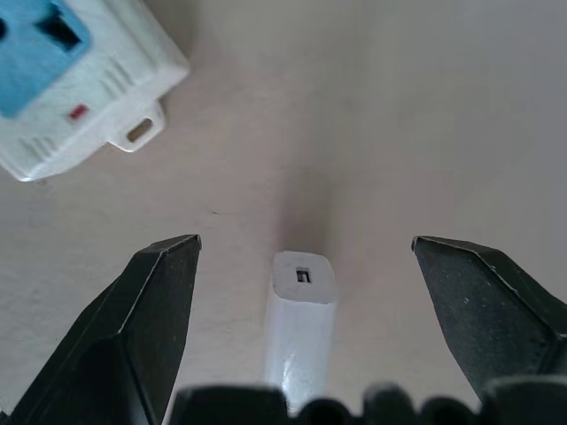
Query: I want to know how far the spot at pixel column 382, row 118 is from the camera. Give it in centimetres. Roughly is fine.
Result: about 14 cm
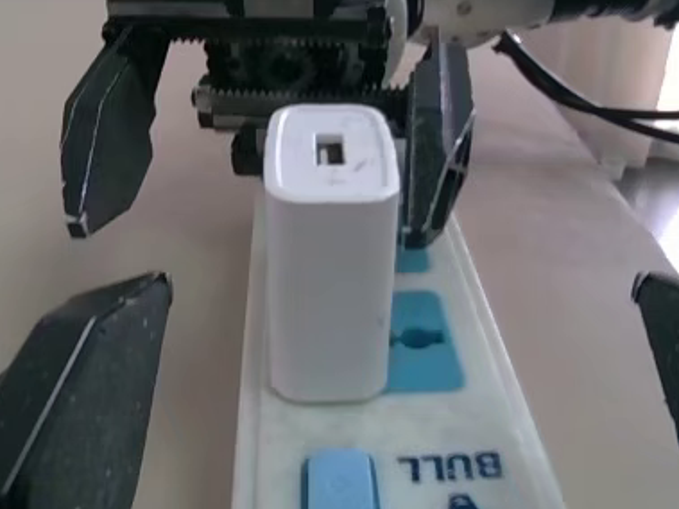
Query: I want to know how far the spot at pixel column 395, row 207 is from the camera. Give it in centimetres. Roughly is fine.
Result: about 12 cm
